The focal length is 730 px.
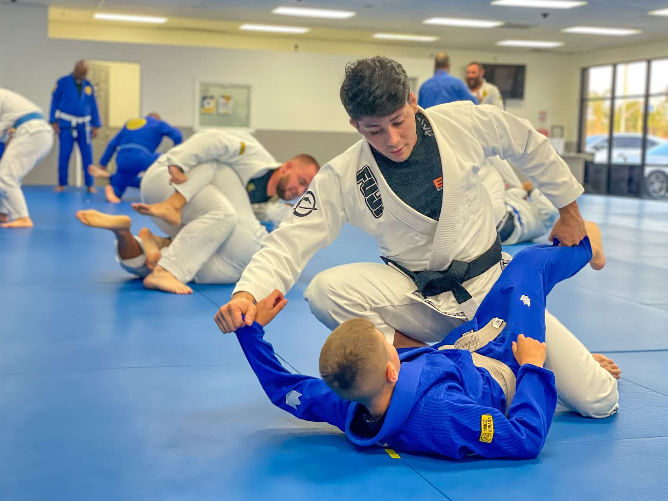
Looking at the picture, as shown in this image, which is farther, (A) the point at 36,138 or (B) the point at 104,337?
(A) the point at 36,138

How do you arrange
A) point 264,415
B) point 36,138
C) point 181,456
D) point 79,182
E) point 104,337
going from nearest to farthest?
point 181,456, point 264,415, point 104,337, point 36,138, point 79,182

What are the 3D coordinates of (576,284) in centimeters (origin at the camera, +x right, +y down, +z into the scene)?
(165, 23, 496)

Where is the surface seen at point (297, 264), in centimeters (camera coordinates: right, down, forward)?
(-12, 5, 241)

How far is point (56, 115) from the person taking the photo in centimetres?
1235

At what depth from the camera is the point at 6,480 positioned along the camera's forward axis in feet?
5.98

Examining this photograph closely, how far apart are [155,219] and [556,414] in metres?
3.14

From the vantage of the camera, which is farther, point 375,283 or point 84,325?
point 84,325

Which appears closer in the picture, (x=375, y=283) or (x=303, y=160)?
(x=375, y=283)

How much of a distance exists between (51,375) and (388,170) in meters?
1.46

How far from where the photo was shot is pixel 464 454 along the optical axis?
2.03m

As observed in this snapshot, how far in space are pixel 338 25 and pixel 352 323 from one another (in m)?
15.4

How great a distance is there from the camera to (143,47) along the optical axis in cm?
1593

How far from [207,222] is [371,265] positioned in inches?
83.8

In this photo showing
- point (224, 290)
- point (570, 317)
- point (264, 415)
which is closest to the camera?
point (264, 415)

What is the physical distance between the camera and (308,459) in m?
2.02

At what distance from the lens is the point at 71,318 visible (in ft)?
12.0

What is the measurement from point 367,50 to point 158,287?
1571 centimetres

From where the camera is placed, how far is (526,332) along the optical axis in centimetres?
228

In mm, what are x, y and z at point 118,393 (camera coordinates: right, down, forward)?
(-747, 496, 2525)

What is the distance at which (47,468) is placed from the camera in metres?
1.91

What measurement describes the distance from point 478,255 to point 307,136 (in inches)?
591

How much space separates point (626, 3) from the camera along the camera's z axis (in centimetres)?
1311
